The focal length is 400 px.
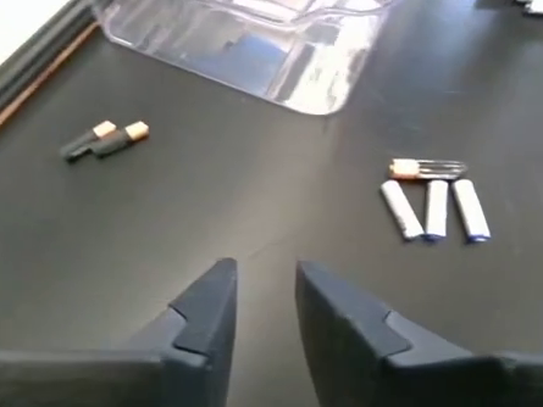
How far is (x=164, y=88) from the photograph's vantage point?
32.5 cm

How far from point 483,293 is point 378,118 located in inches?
5.81

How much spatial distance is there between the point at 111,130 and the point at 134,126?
19 mm

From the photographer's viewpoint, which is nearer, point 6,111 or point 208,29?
point 6,111

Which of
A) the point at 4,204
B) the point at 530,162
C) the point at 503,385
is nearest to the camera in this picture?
the point at 503,385

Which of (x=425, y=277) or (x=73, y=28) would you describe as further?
(x=73, y=28)

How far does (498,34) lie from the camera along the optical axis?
0.38m

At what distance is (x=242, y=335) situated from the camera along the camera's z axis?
0.807 ft

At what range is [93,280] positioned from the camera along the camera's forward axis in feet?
0.83

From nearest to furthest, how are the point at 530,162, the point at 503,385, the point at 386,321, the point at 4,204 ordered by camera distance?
1. the point at 503,385
2. the point at 386,321
3. the point at 4,204
4. the point at 530,162

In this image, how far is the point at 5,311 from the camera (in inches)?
9.44

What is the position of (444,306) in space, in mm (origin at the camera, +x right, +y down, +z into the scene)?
(110, 66, 264)

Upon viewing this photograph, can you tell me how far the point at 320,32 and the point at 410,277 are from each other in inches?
8.95

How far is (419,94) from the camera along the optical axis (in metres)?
0.34

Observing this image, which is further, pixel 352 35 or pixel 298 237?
pixel 352 35

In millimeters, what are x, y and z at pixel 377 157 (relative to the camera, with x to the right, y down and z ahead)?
(79, -35, 310)

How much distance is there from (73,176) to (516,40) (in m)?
0.39

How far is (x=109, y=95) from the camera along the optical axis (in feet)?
1.04

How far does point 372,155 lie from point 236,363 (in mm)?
181

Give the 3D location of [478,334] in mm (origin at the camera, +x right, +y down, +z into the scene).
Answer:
(128, 82, 258)

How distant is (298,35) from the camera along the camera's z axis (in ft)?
1.18

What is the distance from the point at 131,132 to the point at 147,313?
0.459ft

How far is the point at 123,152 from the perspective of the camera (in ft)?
0.97
